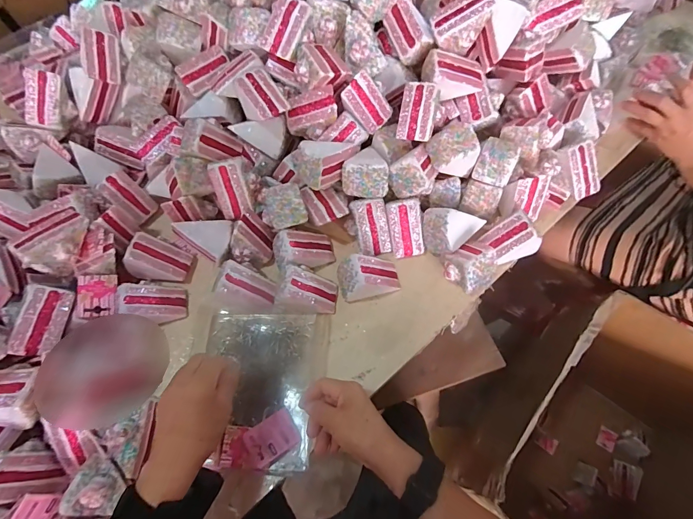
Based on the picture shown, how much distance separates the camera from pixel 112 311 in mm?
509

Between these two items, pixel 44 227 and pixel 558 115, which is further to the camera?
pixel 558 115

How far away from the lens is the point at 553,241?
86.7cm

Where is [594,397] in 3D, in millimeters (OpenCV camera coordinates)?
(799, 446, 1145)

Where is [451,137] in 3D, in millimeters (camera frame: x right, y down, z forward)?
(153, -178, 518)

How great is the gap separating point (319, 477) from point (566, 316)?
851 millimetres

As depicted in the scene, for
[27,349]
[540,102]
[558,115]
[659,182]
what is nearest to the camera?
[27,349]

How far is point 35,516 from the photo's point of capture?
1.349 ft

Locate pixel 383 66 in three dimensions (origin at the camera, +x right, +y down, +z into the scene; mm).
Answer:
(57, -296, 546)

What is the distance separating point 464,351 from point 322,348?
387 mm

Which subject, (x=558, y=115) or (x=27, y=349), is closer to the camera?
(x=27, y=349)

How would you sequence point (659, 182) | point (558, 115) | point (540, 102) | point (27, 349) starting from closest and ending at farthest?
point (27, 349) → point (540, 102) → point (558, 115) → point (659, 182)

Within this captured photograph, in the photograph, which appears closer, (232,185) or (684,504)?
(232,185)

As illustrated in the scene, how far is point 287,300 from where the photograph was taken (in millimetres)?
504

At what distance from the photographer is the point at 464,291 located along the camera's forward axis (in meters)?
0.54

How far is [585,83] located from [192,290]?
77.3 cm

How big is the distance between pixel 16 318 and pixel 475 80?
0.73 meters

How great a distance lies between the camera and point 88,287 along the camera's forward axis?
508 millimetres

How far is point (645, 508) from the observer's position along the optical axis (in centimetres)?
100.7

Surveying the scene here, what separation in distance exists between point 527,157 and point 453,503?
0.48 metres

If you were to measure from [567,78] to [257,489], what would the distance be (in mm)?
847

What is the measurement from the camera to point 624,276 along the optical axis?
0.78 metres

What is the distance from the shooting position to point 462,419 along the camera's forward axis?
1.31m
